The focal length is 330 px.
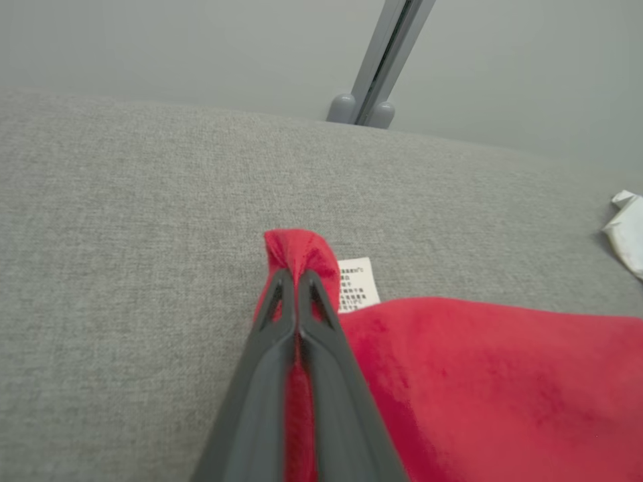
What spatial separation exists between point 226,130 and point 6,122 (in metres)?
0.110

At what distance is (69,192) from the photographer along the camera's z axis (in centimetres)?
13.0

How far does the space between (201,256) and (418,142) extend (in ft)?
0.676

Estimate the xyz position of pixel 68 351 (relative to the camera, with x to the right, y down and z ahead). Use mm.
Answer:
(-76, 34, 91)

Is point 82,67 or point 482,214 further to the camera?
point 82,67

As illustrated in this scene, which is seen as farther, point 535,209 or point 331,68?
point 331,68

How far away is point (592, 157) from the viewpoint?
783 millimetres

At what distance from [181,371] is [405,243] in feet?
0.397

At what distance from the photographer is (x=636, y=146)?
782 millimetres

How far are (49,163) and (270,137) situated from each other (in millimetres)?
119

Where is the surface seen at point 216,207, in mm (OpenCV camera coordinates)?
(-48, -15, 149)

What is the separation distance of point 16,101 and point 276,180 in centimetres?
14.6

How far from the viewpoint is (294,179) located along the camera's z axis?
0.595ft

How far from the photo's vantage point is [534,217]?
0.775 ft

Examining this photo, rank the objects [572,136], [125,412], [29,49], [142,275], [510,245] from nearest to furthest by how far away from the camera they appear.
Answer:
[125,412] < [142,275] < [510,245] < [29,49] < [572,136]

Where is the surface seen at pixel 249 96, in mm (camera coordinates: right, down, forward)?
(-114, -230, 520)

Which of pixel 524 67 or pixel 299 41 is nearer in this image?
pixel 299 41

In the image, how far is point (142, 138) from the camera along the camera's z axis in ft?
0.554

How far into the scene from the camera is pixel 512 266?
187mm

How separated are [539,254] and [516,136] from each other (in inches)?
23.67

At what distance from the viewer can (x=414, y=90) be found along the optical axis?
0.572 m

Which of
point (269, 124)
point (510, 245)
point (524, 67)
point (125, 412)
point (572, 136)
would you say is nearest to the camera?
point (125, 412)

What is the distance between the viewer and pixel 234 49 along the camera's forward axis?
464 mm
